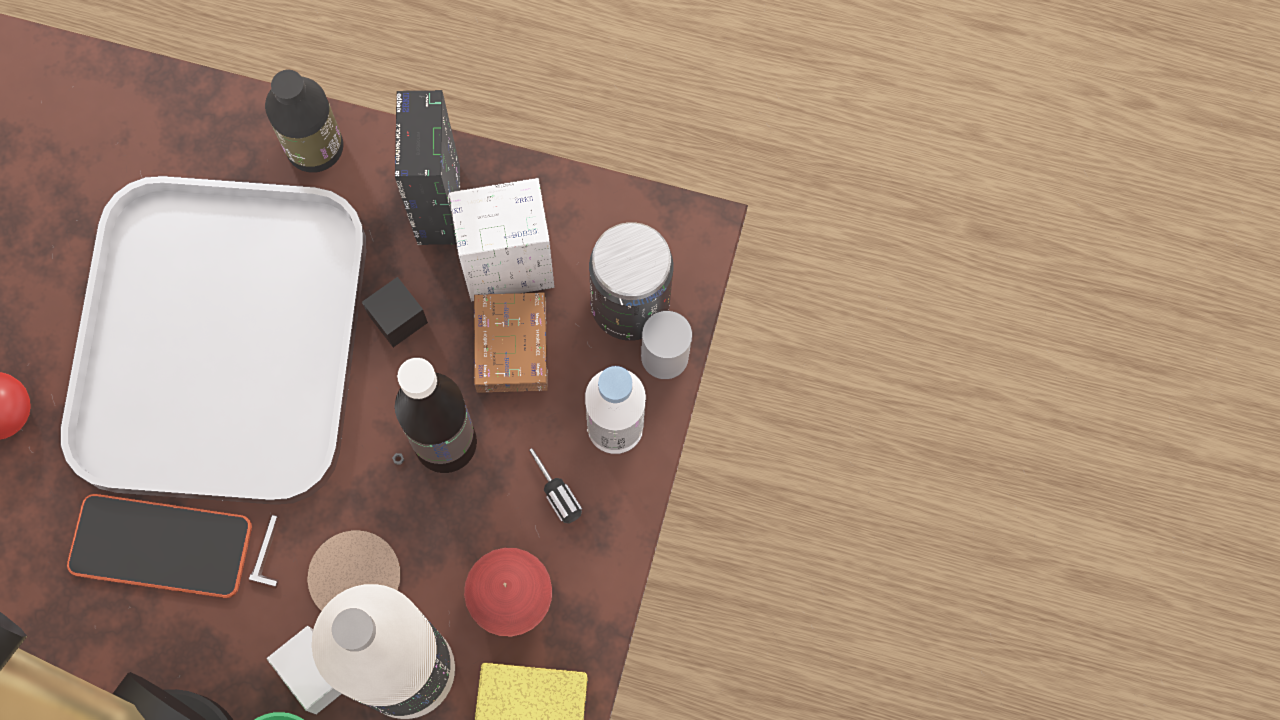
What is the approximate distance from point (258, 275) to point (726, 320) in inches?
39.29

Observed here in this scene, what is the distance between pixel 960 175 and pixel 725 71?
41.0 cm

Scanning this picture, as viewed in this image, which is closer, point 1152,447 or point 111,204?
point 111,204

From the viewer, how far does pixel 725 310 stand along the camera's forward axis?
239.8 cm

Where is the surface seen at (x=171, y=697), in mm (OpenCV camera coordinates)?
(-399, 288, 1330)

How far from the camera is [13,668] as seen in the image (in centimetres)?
110.7

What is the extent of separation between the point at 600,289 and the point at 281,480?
1.169 feet

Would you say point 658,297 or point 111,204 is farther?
point 111,204

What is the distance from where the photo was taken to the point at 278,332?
4.981ft

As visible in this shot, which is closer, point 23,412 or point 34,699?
point 34,699

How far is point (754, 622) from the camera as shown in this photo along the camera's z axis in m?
2.262

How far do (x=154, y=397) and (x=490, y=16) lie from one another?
1217mm

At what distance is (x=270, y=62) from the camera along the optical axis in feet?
8.222

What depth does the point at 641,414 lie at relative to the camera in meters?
1.405

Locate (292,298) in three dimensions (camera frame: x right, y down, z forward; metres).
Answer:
(-0.340, -0.060, 1.528)

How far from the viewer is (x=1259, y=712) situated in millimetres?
2236

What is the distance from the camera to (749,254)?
242.5cm
